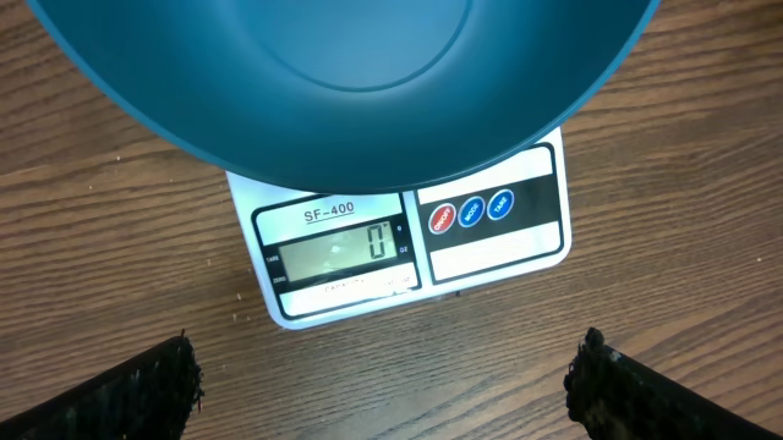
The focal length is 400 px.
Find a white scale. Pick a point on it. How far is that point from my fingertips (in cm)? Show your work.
Where the fingertips would meet: at (389, 361), depth ≈ 9.5 cm
White scale: at (357, 254), depth ≈ 18.7 cm
Ahead = object depth - fingertip depth = 18.7 - 9.5 = 9.2 cm
Right of the fingertips ≈ -1.6 cm
Down from the fingertips ≈ -1.8 cm
Straight-line distance = √(ahead² + right² + down²) = √(9.2² + (-1.6)² + (-1.8)²) = 9.5 cm
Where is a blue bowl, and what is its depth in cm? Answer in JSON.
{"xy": [346, 97], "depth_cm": 17.2}
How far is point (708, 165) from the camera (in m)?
0.215
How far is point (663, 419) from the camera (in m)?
0.068
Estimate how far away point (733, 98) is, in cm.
21.3
